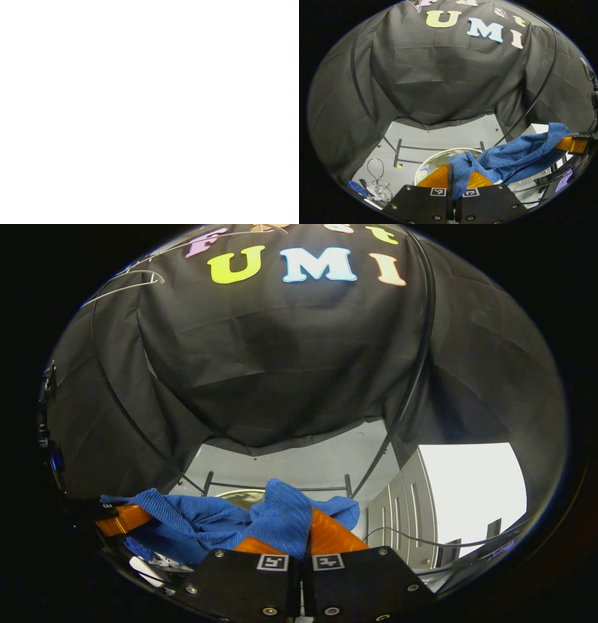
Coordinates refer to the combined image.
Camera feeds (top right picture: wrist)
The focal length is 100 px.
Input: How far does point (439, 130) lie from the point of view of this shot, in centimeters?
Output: Somewhere near 117.1 centimeters.
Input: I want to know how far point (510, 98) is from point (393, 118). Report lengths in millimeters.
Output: My estimate is 1517 millimeters.
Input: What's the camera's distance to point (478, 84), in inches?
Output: It's roughly 35.5 inches from the lens.
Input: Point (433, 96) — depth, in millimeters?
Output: The depth is 969 millimeters.
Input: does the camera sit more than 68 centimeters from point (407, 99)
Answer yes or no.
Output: yes
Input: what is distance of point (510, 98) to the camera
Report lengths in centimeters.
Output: Estimated at 107.9 centimeters.
